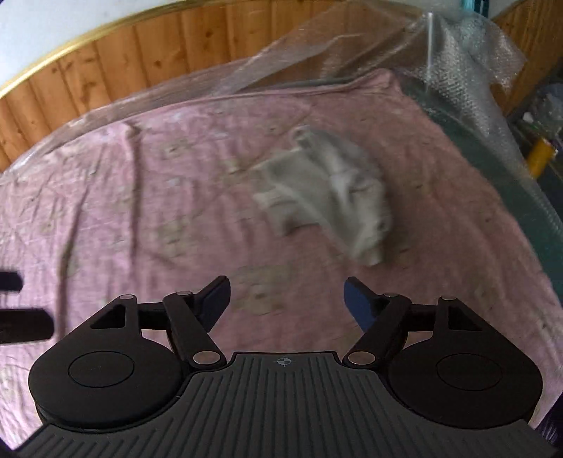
Less than 0.14 meters between the lens and the crumpled white garment at (330, 197)? (Y/N) N
Less than 0.66 meters between the lens and the wooden wall panelling at (144, 46)? (Y/N) Y
Less than 0.1 meters between the lens and pixel (286, 299)? (Y/N) N
Less than 0.2 meters between the lens and pixel (114, 216)? (Y/N) N
Less than 0.2 meters between the lens and pixel (239, 270)? (Y/N) N
Less than 0.04 meters between the lens and pixel (378, 331)? (Y/N) N
